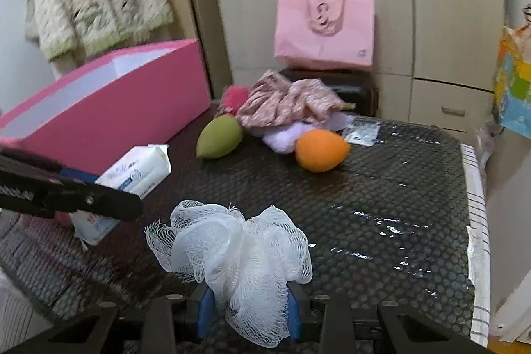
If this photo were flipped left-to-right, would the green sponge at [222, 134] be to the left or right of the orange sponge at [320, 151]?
Right.
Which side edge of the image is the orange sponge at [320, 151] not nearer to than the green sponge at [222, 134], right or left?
Left.
